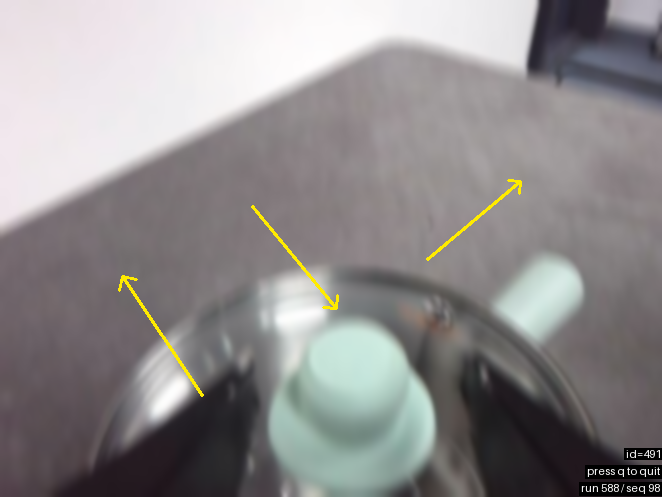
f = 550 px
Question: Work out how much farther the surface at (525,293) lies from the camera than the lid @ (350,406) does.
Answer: 12.0 cm

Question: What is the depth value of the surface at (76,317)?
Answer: 42.0 cm

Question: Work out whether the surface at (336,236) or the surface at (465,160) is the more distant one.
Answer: the surface at (465,160)

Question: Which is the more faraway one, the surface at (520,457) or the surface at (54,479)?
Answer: the surface at (54,479)

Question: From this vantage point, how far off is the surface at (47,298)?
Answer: 43.5 cm

